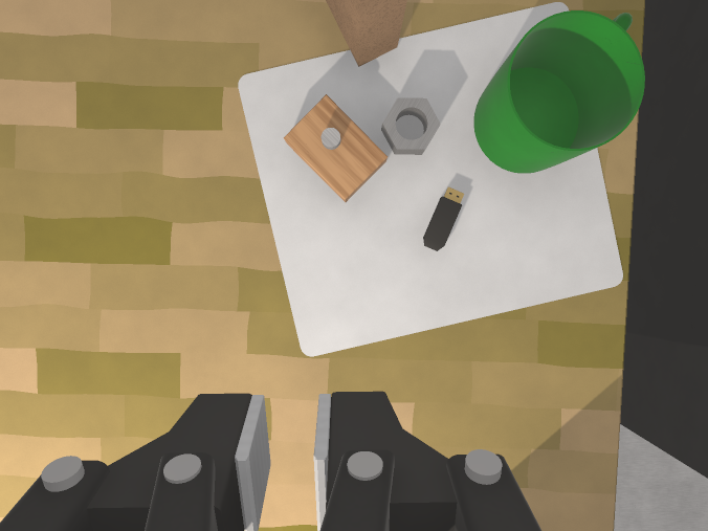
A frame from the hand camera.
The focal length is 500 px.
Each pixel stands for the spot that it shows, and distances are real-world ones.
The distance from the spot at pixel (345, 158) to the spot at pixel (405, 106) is 61 mm.
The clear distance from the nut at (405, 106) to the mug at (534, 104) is 30 mm.
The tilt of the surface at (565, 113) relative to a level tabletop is 0°.
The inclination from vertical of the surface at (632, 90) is 0°.
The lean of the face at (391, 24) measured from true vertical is 0°.
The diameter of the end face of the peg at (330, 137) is 14 mm.
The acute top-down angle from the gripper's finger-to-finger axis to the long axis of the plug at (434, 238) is 66°.
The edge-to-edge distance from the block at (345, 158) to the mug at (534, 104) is 74 mm.
